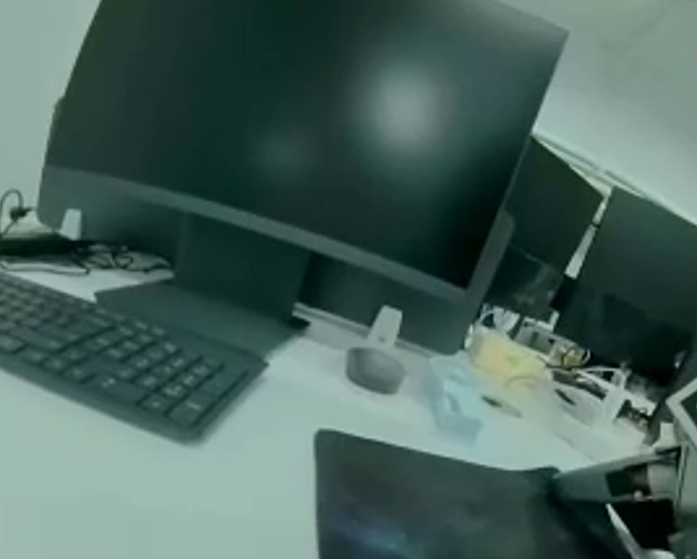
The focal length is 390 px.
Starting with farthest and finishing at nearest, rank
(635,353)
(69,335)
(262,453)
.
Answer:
(635,353), (69,335), (262,453)

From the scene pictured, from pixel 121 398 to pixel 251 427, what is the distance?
0.09 meters

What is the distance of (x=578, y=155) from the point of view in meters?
2.84

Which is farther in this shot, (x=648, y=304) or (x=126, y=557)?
(x=648, y=304)

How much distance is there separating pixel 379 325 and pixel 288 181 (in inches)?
10.59

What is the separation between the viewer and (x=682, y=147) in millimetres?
2841

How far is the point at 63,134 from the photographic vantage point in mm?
458

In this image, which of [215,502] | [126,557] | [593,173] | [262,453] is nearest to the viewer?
[126,557]

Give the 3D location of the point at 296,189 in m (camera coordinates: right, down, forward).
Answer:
(-0.053, -0.092, 0.418)

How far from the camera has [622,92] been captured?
2.92 meters

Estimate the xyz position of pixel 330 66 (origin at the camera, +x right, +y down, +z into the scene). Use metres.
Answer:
(-0.020, -0.220, 0.413)

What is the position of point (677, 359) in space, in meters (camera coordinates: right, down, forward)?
(0.728, 0.125, 0.705)

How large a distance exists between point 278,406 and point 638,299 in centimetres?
82.9

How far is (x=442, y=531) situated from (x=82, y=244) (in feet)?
2.13

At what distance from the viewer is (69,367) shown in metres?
0.23

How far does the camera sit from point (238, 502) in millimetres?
174

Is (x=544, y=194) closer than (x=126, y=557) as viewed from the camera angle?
No

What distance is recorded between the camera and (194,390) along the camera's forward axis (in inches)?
9.76

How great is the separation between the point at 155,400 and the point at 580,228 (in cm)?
97.5

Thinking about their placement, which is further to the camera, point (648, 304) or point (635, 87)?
point (635, 87)

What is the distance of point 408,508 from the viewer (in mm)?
205

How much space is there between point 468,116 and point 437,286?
0.17 metres

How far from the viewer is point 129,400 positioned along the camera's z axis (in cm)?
21.3
